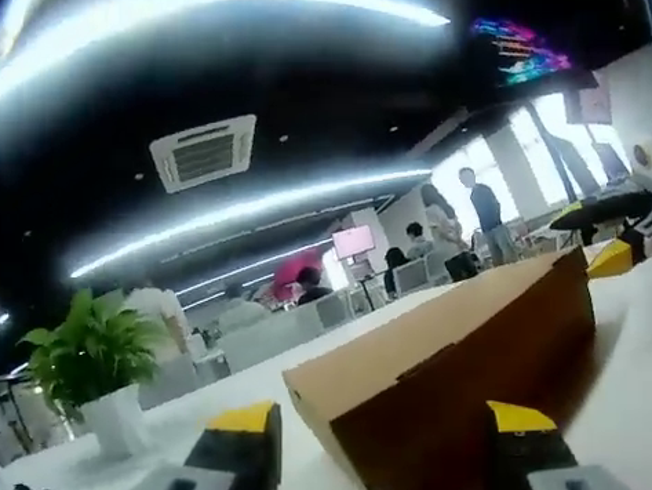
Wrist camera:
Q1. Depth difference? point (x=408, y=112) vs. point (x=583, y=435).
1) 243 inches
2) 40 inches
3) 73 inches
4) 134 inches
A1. 4) 134 inches

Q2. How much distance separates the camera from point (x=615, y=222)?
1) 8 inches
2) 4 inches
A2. 1) 8 inches

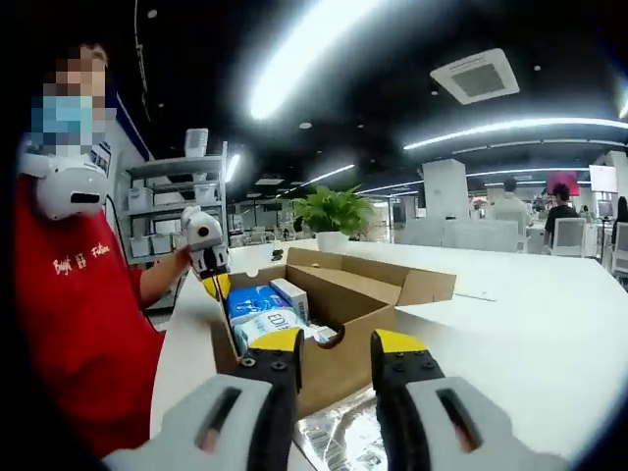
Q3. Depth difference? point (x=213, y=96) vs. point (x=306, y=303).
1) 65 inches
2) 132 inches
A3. 1) 65 inches

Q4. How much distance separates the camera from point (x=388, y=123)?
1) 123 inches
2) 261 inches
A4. 1) 123 inches

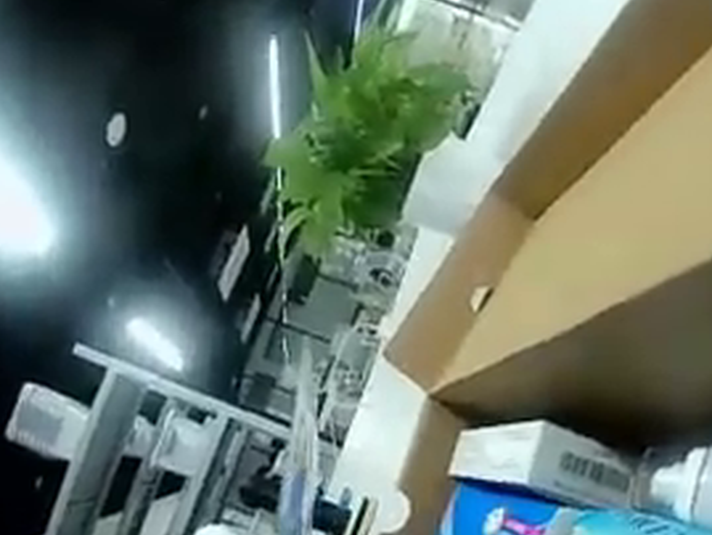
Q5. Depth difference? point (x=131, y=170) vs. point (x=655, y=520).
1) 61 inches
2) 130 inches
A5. 2) 130 inches

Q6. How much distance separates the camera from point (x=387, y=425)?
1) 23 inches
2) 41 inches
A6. 2) 41 inches

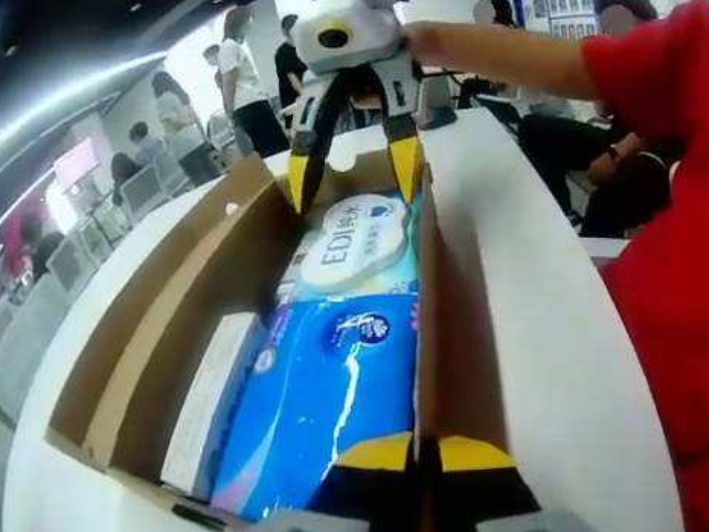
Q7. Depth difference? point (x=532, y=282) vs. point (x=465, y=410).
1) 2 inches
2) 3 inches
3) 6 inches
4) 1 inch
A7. 1) 2 inches

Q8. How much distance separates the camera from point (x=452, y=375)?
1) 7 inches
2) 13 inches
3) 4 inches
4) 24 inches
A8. 1) 7 inches

